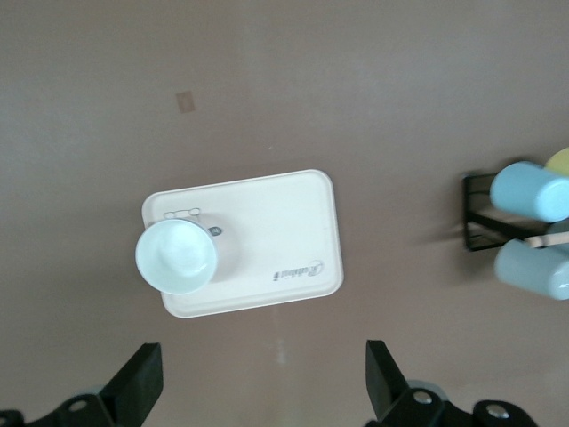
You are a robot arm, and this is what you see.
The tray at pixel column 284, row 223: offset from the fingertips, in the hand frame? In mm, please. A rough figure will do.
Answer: Right: 6 millimetres, up: 16 millimetres and forward: 411 millimetres.
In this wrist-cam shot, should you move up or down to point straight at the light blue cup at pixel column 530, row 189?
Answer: Up.
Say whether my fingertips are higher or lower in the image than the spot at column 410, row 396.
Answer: Higher.
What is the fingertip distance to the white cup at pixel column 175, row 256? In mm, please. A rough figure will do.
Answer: 427 millimetres.
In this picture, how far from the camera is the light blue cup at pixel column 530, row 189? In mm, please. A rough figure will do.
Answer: 448 millimetres.
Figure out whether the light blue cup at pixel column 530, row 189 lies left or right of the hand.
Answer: Right.
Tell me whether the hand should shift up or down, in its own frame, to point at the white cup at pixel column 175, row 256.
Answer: Down.
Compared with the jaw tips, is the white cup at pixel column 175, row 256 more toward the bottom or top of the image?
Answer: Top.
